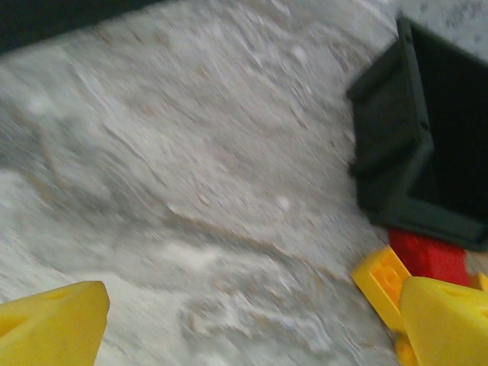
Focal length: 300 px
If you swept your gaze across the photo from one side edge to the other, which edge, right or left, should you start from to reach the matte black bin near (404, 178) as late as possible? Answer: Left.
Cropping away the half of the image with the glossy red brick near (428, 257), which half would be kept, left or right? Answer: Left.
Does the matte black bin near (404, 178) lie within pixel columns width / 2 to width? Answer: Yes.
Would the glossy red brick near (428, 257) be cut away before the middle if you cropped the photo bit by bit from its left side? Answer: No.
